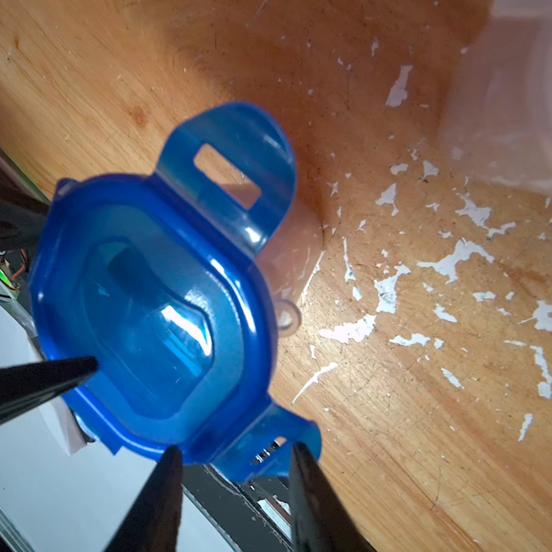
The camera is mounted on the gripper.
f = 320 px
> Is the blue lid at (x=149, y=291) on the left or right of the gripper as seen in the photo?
left
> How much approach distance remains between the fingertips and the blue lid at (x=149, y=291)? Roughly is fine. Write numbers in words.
two centimetres
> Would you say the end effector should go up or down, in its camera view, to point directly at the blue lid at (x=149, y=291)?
up
